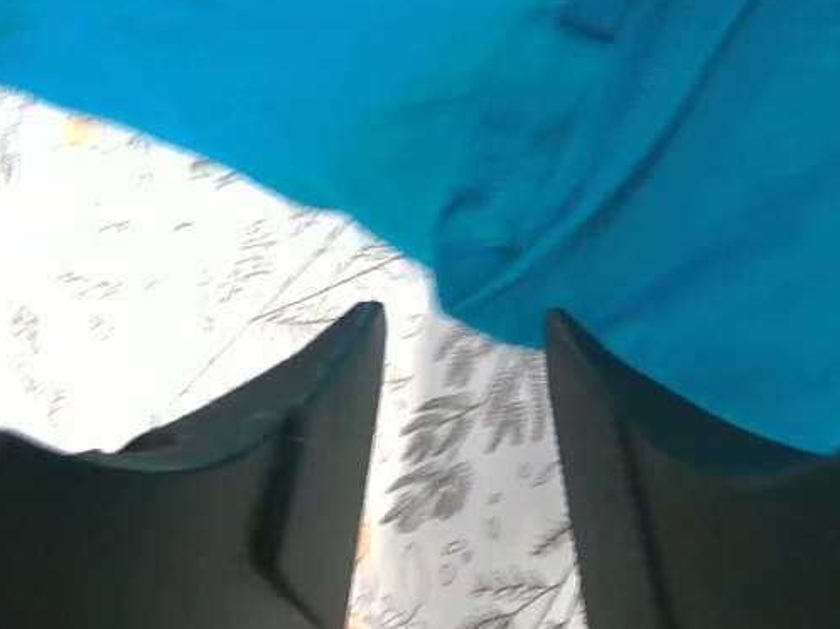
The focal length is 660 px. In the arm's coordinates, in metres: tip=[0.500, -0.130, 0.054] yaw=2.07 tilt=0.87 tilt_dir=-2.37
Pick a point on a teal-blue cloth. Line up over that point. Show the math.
Teal-blue cloth: at (672, 85)
Where the gripper would land: (496, 300)
Gap right in the image: about 0.044 m
Gap up in the image: about 0.053 m
Image right, in the arm's axes = (cos(yaw), sin(yaw)) = (cos(2.07), sin(2.07)) = (-0.479, 0.878)
Image up, in the arm's axes = (-sin(yaw), cos(yaw)) = (-0.878, -0.479)
Move = gap right * image right + gap up * image up = 0.044 * (-0.479, 0.878) + 0.053 * (-0.878, -0.479) = (-0.068, 0.013) m
New position = tip + move = (0.500, -0.130) + (-0.068, 0.013) = (0.432, -0.117) m
Distance to move = sqrt((-0.068)^2 + 0.013^2) = 0.069 m
Lined up to begin with (within 0.02 m)? 0.069 >= 0.02, so no
